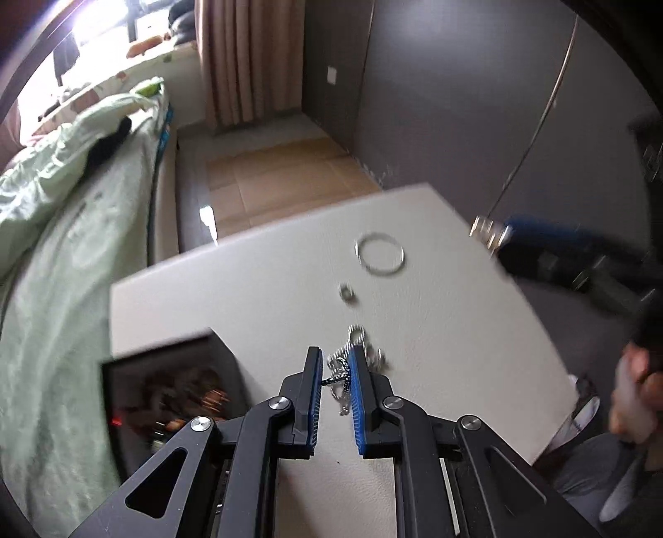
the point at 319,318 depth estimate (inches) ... 8.8
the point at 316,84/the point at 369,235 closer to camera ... point at 369,235
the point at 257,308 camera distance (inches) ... 8.8
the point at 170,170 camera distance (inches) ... 30.3
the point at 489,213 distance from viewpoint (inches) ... 23.2
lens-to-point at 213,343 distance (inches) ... 5.7
